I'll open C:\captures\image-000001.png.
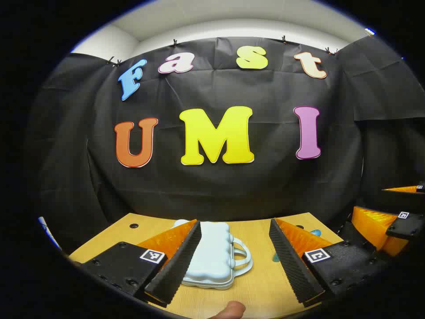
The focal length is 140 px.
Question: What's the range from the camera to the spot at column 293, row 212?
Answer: Its depth is about 58.2cm.

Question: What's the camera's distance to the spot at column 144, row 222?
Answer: Somewhere near 62.2cm.

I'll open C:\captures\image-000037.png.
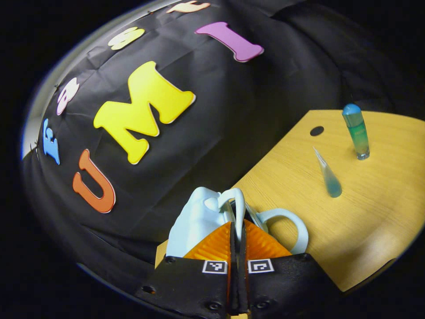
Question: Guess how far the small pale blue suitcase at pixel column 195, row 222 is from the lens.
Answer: Its depth is about 15.1cm.

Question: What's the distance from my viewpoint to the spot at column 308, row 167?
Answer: It's roughly 30.5cm from the lens.

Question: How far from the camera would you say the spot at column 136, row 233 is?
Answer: About 53.4cm from the camera.

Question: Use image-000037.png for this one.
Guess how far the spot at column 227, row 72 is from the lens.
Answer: About 37.7cm from the camera.

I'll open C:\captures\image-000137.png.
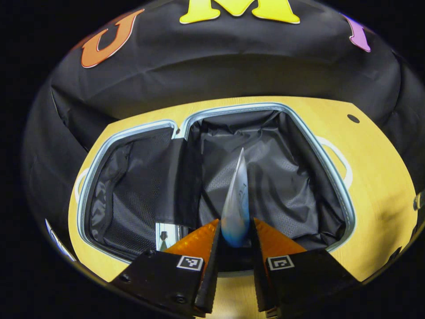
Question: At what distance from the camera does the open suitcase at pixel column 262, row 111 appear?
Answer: 25.7cm from the camera.

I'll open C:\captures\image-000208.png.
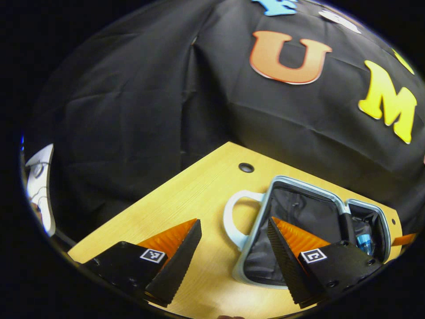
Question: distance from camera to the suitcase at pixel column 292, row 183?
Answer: Somewhere near 28.0cm.

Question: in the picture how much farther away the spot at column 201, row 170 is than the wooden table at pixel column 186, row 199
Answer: by 9.4cm

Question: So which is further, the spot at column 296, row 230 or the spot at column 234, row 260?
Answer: My answer is the spot at column 234, row 260.

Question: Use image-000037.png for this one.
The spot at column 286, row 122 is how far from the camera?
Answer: I'd estimate 45.0cm.

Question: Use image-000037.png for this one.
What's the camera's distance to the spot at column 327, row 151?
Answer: 28.4cm.

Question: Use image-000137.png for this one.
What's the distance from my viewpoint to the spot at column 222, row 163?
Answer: 24.1cm.

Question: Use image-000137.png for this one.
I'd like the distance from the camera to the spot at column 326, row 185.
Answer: I'd estimate 13.7cm.

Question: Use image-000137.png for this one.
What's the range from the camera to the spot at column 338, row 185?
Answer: It's roughly 11.9cm from the lens.

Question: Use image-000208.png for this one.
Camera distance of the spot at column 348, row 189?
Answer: The spot at column 348, row 189 sits about 35.5cm away.

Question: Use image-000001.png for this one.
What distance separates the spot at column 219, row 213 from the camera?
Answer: About 63.4cm from the camera.

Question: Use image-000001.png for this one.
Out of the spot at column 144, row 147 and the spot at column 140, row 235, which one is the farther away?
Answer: The spot at column 144, row 147, by depth.

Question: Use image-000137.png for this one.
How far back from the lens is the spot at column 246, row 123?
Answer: Depth: 27.7cm.

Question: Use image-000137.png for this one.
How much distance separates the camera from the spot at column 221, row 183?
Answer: About 21.5cm from the camera.

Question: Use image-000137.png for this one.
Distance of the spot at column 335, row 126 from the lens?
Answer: About 26.7cm.

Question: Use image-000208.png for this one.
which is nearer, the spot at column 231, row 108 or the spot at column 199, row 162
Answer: The spot at column 199, row 162.

